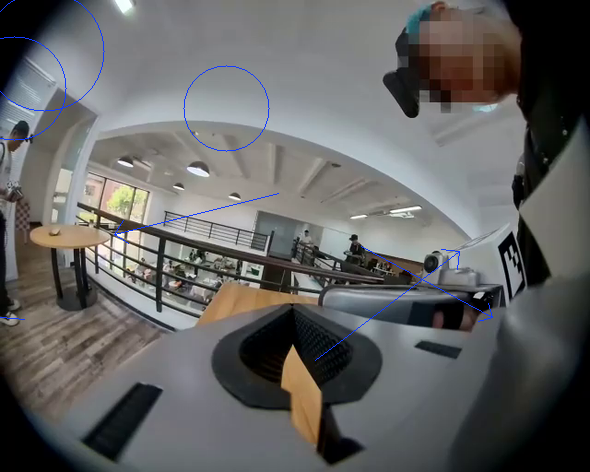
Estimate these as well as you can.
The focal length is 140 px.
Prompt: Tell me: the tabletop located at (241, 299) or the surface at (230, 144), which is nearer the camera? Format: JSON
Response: {"estimate": "tabletop located at (241, 299)"}

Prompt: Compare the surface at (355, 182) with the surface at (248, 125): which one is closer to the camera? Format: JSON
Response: {"estimate": "surface at (248, 125)"}

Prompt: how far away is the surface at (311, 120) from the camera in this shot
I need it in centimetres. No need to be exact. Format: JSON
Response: {"estimate_cm": 114}

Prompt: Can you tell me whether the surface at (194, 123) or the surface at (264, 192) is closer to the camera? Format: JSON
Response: {"estimate": "surface at (194, 123)"}

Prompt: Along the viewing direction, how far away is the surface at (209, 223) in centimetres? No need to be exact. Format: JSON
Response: {"estimate_cm": 622}

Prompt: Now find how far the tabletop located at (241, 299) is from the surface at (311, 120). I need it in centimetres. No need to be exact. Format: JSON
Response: {"estimate_cm": 167}

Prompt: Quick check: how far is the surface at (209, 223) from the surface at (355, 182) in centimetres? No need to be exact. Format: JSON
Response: {"estimate_cm": 652}

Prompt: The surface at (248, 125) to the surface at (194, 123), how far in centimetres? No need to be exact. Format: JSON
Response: {"estimate_cm": 62}

